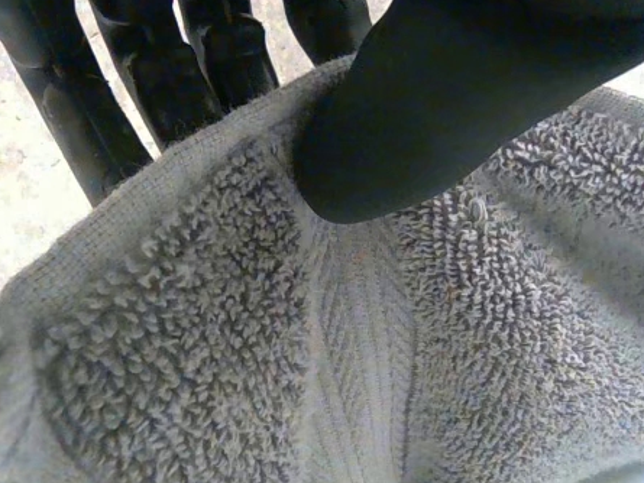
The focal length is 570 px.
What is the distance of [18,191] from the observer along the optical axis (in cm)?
54.8

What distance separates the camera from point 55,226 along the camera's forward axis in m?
0.568

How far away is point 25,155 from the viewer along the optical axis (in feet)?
1.784

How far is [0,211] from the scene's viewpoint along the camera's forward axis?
0.544m

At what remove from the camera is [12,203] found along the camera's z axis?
1.796 ft

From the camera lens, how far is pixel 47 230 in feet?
1.857
